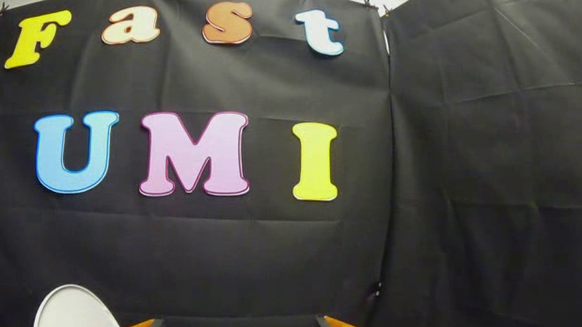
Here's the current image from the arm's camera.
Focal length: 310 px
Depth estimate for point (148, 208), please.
approx. 88 cm
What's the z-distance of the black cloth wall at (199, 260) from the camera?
approx. 89 cm
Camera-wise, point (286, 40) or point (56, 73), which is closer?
point (56, 73)
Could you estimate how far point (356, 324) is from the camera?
approx. 106 cm
